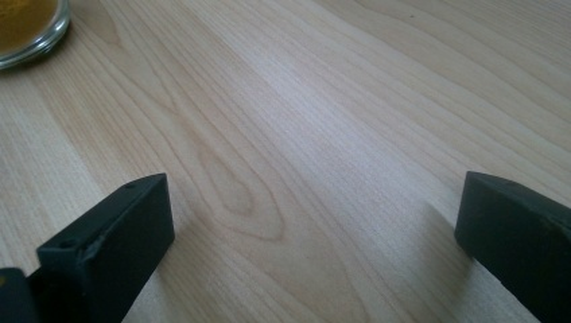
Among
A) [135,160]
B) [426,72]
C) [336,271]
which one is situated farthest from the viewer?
[426,72]

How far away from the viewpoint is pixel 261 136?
0.15 meters

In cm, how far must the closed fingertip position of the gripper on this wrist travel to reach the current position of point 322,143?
3.7

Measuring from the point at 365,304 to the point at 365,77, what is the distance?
116mm

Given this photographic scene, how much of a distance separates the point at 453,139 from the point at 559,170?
1.93 inches

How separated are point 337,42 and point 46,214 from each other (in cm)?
17.5

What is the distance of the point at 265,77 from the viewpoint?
164 millimetres

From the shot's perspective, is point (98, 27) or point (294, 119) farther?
point (98, 27)

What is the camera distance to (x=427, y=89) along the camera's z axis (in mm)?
160

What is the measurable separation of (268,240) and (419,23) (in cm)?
16.3

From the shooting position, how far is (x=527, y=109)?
0.502 ft

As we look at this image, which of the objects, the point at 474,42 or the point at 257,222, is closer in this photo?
the point at 257,222

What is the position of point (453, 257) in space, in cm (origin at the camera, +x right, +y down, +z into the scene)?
(6.9, 4.0, 12.0)

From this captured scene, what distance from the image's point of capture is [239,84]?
163 millimetres

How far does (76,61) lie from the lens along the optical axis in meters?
0.17

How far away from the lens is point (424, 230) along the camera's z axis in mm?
125

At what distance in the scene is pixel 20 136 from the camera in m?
0.15

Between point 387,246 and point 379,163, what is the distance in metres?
0.04

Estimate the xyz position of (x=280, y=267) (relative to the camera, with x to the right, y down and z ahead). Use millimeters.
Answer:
(-2, 43, 119)

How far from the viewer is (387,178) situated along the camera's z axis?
13.6 centimetres

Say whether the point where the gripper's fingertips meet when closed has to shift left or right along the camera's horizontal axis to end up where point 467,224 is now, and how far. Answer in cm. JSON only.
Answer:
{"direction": "right", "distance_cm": 4.8}

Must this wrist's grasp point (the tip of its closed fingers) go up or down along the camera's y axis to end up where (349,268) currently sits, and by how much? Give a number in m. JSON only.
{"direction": "down", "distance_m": 0.037}

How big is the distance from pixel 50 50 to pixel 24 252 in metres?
0.12

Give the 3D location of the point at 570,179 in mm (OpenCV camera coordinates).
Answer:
(132, 9, 135)

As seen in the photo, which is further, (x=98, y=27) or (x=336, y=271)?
(x=98, y=27)

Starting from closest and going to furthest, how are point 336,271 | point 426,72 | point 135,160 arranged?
point 336,271, point 135,160, point 426,72

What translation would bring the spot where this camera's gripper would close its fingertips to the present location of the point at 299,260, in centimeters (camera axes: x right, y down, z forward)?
(-0.3, 3.4, 0.8)
